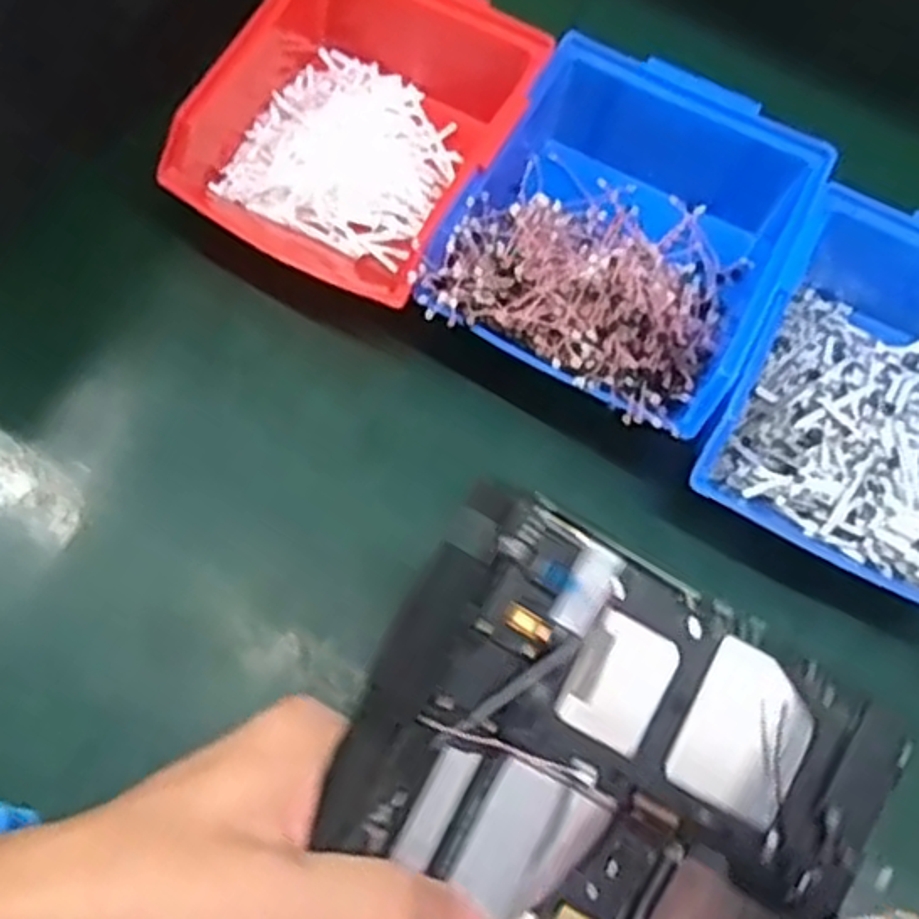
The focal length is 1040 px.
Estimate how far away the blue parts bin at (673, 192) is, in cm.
42.9
